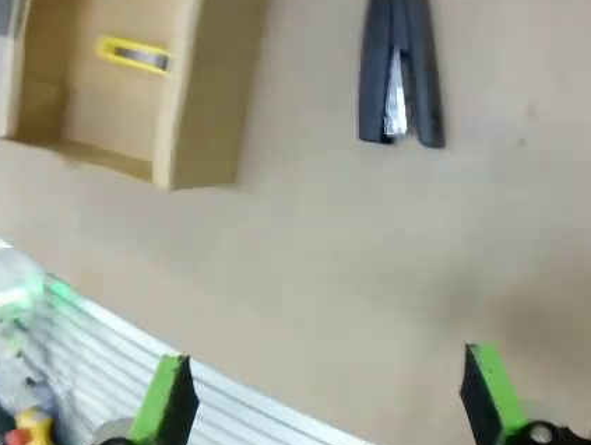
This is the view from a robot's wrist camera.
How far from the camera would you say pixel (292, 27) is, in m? 0.377 m
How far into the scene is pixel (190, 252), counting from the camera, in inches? 17.7 in
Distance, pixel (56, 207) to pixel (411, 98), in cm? 42.2 cm
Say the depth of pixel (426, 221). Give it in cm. 34.7 cm
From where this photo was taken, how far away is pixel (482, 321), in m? 0.337 m
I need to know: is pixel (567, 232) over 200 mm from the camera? yes
